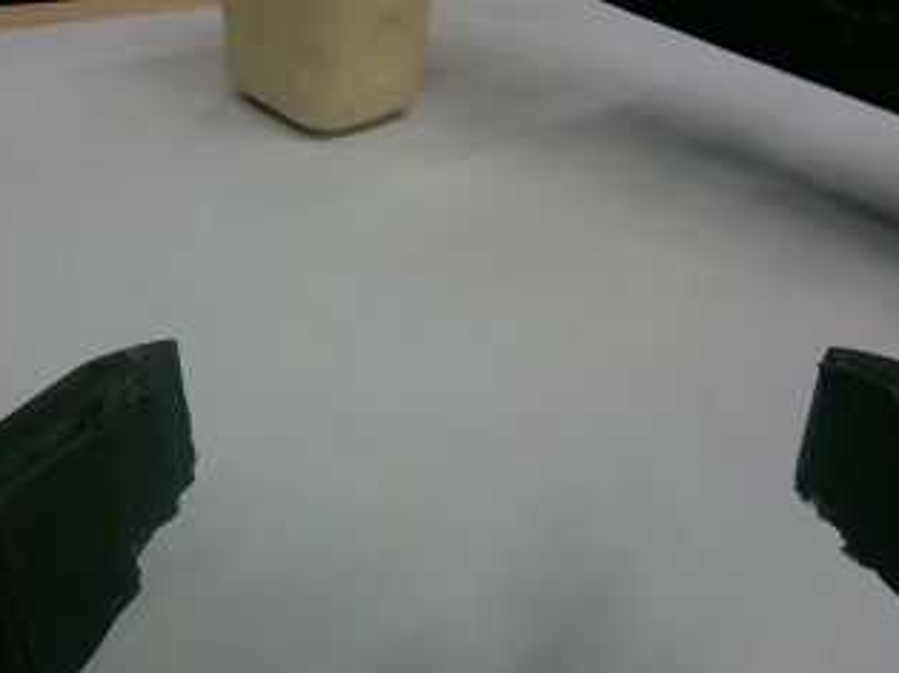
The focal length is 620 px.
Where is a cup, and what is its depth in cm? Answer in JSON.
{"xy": [324, 58], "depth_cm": 28.0}
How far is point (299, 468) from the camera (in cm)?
16.8
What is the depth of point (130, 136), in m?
0.28
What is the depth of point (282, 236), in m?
0.24
